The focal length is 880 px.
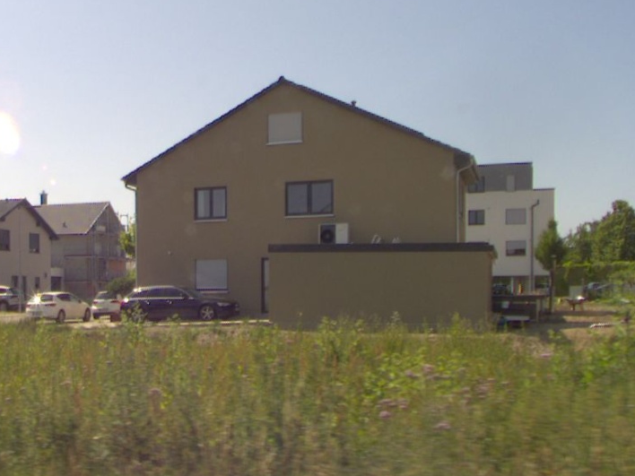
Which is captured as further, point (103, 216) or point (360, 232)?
point (103, 216)

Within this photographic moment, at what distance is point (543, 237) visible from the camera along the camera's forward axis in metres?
78.8

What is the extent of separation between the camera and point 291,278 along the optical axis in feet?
98.6

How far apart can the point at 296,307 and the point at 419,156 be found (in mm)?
8416

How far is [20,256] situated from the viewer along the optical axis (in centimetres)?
5209

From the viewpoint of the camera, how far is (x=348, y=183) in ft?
117

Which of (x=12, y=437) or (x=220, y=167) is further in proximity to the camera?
(x=220, y=167)

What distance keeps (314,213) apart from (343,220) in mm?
1217

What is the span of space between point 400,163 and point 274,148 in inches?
194

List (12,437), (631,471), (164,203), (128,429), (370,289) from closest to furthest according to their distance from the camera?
(631,471), (128,429), (12,437), (370,289), (164,203)

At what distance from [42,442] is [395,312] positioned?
2321cm

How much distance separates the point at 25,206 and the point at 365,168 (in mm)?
34566

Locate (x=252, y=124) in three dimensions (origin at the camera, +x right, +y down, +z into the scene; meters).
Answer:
(-2.69, -4.45, 36.48)

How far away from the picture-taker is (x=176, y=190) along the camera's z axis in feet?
121

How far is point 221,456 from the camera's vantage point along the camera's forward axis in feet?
20.9

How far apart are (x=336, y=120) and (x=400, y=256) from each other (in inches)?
331

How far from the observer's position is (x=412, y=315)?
2905 cm

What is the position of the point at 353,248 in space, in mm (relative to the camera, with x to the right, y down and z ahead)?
(1072, 341, 29594)

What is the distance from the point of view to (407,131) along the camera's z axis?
34889 millimetres

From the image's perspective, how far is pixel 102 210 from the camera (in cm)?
7475

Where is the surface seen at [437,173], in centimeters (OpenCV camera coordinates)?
(425, -225, 3489)

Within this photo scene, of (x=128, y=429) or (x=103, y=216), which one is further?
(x=103, y=216)

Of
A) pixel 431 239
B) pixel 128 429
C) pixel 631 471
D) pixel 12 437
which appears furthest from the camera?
pixel 431 239
